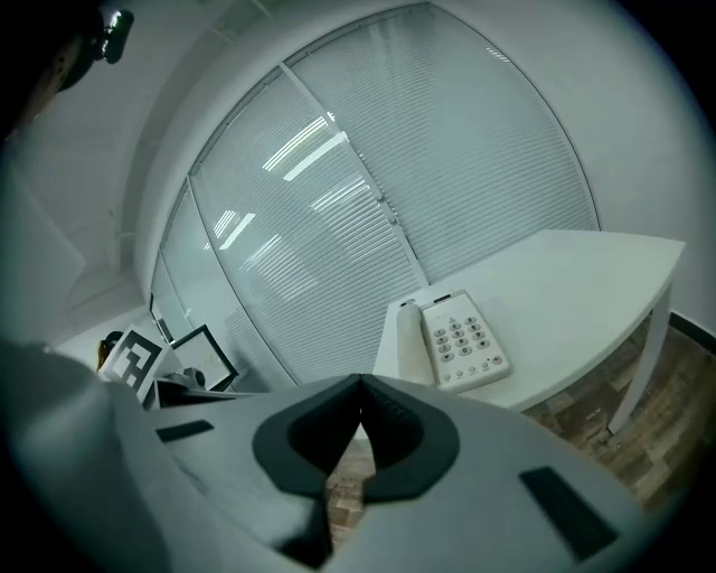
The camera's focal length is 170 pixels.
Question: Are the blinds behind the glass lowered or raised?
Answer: The blinds are lowered.

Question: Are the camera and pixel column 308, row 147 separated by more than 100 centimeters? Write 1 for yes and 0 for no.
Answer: 0

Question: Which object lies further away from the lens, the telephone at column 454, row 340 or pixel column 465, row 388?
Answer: telephone at column 454, row 340

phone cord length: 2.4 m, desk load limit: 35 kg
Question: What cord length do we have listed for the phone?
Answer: The phone cord is listed at 2.4 m.

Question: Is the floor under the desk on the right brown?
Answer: Yes, the floor there has a brown wood-look pattern.

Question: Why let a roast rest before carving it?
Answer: Resting lets the juices settle back into the meat so less runs out when you cut it.

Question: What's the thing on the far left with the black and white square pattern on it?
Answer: It's a white panel with a printed black and white marker pattern.

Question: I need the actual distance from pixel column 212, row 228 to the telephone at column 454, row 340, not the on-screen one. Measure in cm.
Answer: 149.1

